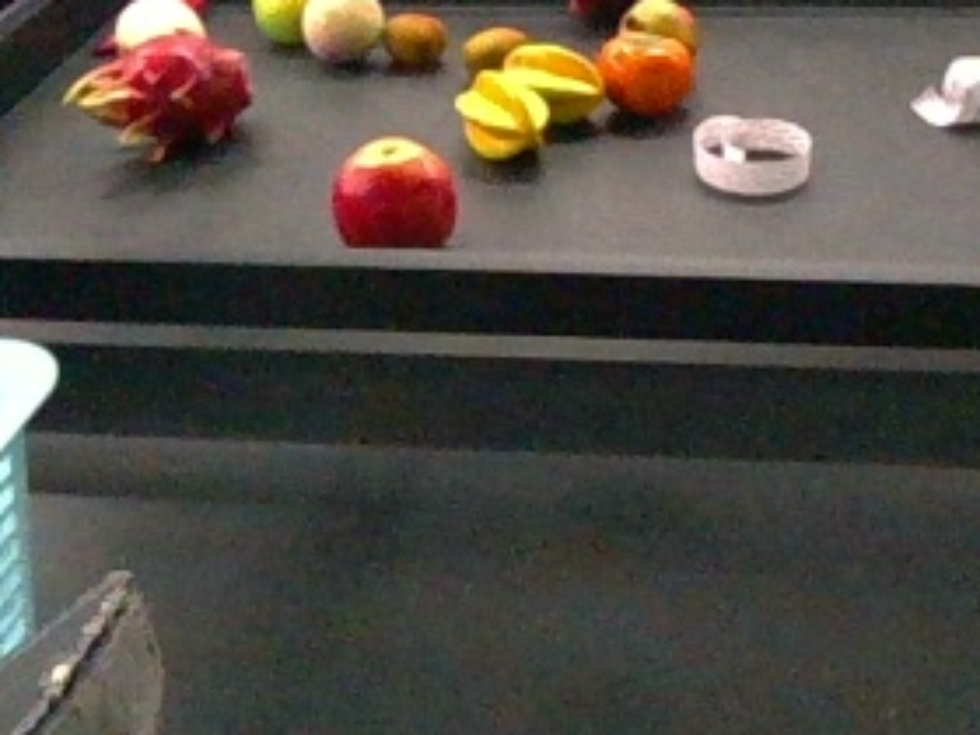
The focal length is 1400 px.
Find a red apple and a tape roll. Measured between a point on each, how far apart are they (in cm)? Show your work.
Red apple: pixel (393, 201), depth ≈ 103.3 cm
Tape roll: pixel (743, 155), depth ≈ 116.2 cm
Difference in the image plane ≈ 27.8 cm
Depth difference = 116.2 - 103.3 = 12.9 cm
Distance = sqrt(difference in the image plane^2 + depth difference^2) = sqrt(27.8^2 + 12.9^2) = 30.6 cm
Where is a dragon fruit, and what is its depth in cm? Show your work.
Pixel: (176, 89)
Edge pixels: (112, 125), (244, 59)
Size in the image = sqrt((244 - 112)^2 + (125 - 59)^2) = 148 px
Physical size ≈ 13.0 cm
Distance from the camera = focal length * physical size / size in the image = 1400 * 13.0 / 148 = 123.0 cm
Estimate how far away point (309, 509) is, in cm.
80.5
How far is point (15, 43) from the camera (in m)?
1.34
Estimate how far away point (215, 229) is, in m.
1.10
